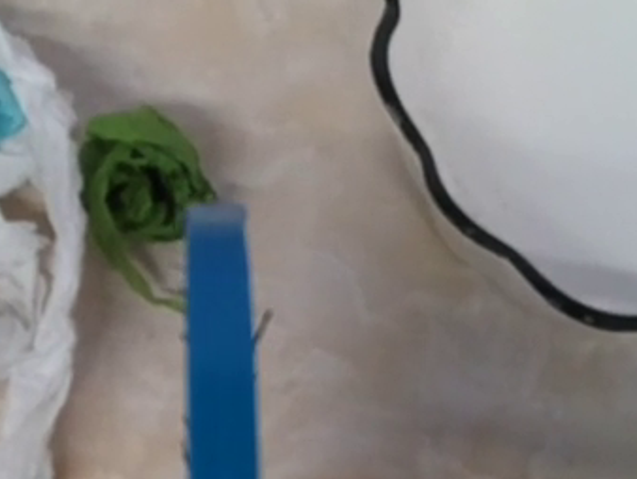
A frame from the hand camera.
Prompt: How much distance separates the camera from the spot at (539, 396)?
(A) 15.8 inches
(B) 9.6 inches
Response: B

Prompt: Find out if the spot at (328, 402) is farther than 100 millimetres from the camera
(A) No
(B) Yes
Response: B

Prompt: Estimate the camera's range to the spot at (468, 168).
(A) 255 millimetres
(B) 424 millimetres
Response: A

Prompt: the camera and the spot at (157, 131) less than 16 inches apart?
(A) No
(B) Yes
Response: B

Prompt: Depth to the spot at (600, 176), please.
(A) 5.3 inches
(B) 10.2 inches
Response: B

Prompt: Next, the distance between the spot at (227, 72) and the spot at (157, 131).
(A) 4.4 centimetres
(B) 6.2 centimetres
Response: A

